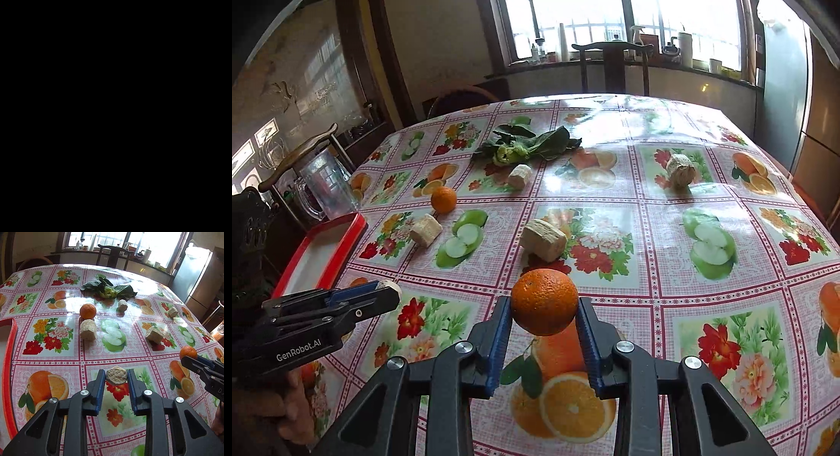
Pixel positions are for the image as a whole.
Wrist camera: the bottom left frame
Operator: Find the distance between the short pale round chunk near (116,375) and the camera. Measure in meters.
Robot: 0.111
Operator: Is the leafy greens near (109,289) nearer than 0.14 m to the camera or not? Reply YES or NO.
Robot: NO.
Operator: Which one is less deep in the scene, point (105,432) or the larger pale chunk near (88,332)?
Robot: point (105,432)
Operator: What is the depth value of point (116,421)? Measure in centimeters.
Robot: 11.1
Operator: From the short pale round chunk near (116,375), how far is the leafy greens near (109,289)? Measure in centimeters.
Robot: 23.7
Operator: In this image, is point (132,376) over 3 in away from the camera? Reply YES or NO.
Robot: YES.
